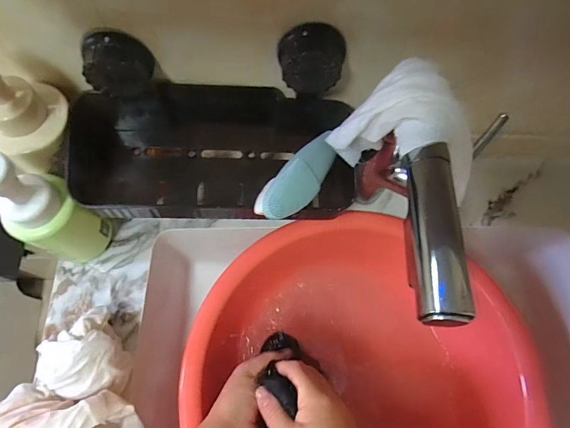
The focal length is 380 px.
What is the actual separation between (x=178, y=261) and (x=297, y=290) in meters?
0.16

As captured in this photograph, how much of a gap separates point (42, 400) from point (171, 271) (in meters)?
0.20

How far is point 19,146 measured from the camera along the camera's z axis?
34.4 cm

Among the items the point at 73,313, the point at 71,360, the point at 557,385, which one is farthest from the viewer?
the point at 557,385

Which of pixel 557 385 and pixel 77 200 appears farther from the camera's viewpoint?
pixel 557 385

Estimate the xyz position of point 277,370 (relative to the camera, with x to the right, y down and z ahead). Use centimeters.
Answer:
(-0.7, 14.6, 35.9)

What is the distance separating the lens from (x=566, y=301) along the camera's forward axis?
0.47 meters

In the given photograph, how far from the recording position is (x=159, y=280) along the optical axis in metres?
0.51

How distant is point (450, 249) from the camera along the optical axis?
239 millimetres

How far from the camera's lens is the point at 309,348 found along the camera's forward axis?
486mm

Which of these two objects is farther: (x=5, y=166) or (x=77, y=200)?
(x=77, y=200)

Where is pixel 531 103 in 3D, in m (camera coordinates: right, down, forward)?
(0.425, -0.191, 0.663)

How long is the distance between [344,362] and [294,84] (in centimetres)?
34.0

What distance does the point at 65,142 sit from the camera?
0.34 m

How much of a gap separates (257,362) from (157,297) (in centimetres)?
18.9

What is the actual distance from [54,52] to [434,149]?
1.040 ft

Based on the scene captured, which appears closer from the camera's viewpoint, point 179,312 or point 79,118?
point 79,118

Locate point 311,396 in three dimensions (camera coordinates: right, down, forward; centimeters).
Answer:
(2.2, 15.7, 33.1)

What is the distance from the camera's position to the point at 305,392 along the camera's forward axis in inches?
13.19

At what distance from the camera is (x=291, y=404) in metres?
0.34

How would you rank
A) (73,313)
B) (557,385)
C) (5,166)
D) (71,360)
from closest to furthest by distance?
(5,166)
(71,360)
(73,313)
(557,385)

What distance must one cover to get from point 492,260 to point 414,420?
0.27m

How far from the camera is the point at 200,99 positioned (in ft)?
1.41
